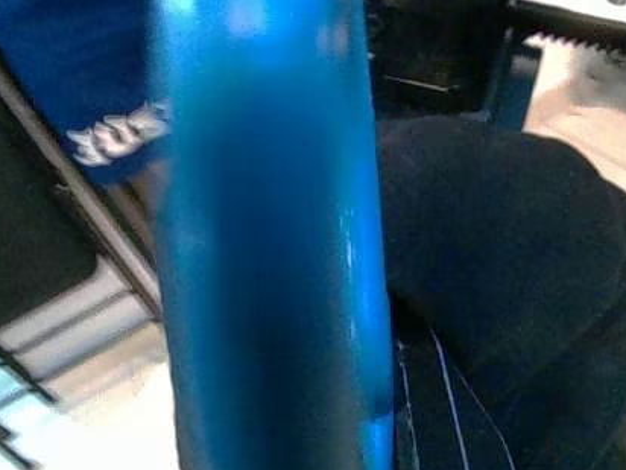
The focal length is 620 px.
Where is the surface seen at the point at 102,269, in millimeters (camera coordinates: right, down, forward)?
(-336, 55, 987)

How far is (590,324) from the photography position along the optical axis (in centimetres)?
9.9

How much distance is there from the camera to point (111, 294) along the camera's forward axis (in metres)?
1.025

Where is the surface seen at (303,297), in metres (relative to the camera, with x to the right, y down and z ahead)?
(-0.001, 0.006, 0.062)

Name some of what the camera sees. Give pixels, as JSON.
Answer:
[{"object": "blue hanger", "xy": [263, 204]}]

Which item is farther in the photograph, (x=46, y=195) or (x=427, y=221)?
(x=46, y=195)

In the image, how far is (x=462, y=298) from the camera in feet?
0.328

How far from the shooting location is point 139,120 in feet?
2.478

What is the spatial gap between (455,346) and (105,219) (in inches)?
38.03

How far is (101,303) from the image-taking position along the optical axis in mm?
1021

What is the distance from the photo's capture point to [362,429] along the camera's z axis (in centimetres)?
6.5

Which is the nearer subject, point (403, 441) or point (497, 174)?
point (403, 441)

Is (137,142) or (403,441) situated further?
(137,142)

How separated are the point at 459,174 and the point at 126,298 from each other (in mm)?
1033

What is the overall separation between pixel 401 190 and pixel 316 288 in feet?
0.150

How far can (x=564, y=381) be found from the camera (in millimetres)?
103

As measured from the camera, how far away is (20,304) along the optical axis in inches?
36.70
